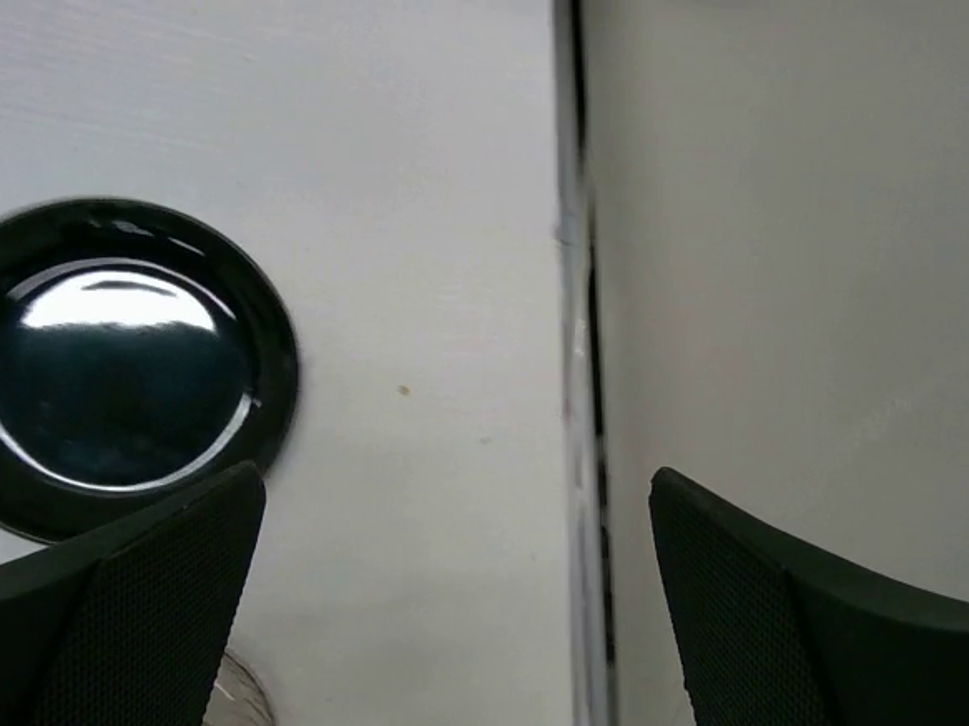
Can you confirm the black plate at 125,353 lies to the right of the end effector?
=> No.
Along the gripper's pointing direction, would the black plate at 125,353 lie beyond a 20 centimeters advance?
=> No.
